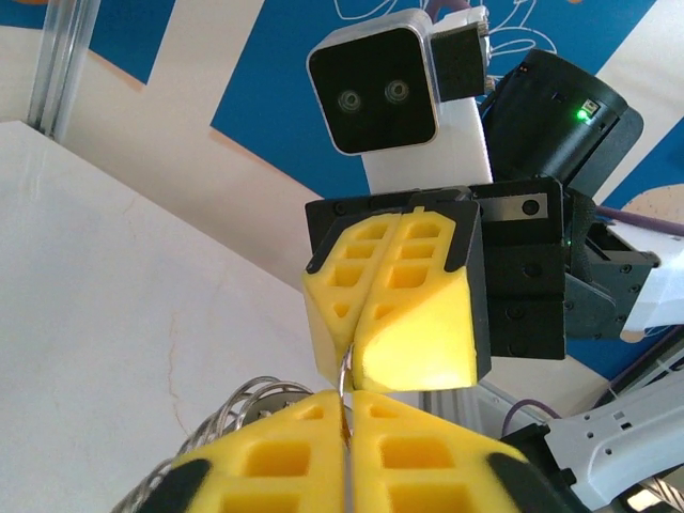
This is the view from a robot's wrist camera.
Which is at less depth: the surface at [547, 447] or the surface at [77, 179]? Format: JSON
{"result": "surface at [547, 447]"}

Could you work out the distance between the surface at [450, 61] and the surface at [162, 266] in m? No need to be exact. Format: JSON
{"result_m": 0.48}

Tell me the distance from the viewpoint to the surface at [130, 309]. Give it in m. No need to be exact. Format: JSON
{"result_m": 0.45}

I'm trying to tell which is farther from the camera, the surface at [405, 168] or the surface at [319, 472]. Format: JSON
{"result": "surface at [405, 168]"}

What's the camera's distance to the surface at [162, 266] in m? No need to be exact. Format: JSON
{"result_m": 0.53}

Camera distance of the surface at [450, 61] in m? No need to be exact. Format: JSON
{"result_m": 0.14}

